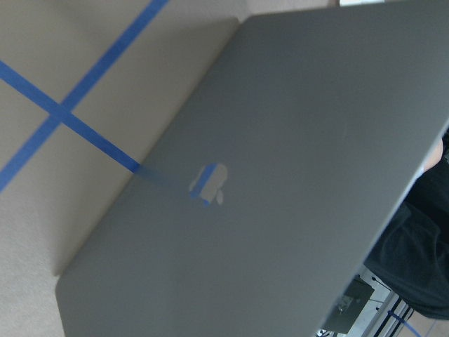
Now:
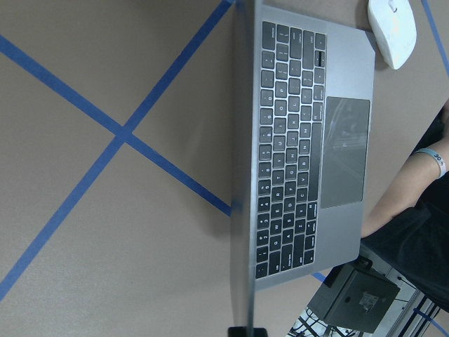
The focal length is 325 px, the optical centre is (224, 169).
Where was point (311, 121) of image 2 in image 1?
hidden
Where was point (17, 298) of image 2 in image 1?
out of view
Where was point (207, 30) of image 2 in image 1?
out of view
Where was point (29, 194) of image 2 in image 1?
out of view
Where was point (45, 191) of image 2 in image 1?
out of view
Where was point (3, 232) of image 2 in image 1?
out of view
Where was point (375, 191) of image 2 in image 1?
hidden
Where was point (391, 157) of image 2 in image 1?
hidden
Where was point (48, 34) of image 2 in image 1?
out of view
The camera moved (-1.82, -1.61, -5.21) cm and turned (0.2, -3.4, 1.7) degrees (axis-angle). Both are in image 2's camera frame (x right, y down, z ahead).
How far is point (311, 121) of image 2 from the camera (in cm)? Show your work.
In image 1: hidden, so can't triangulate
Depth by eye ≈ 35.2 cm
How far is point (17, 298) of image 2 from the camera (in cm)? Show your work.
In image 1: out of view, so can't triangulate
Depth by eye ≈ 29.1 cm
